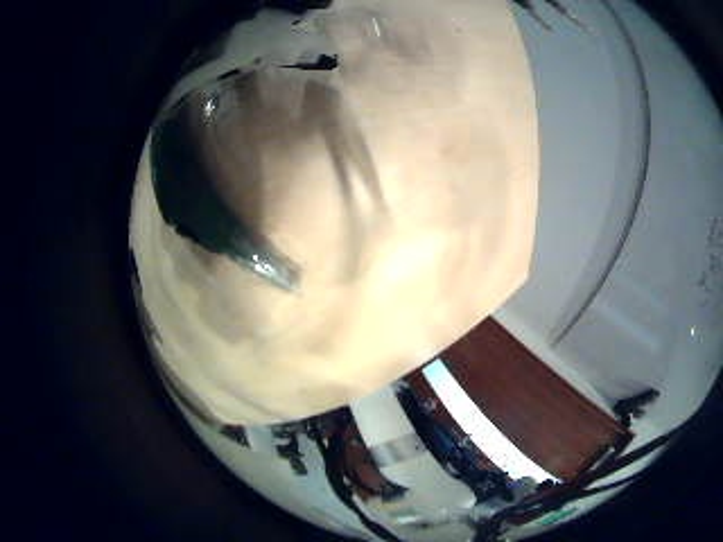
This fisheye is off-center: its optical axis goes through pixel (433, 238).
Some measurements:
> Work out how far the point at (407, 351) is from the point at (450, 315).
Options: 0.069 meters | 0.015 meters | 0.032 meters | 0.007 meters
0.069 meters
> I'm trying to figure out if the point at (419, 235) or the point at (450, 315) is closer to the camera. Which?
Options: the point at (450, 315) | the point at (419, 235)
the point at (419, 235)
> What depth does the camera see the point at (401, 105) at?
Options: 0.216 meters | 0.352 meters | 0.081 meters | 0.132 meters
0.081 meters
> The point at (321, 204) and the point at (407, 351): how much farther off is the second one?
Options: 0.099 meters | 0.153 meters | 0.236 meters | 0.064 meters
0.099 meters
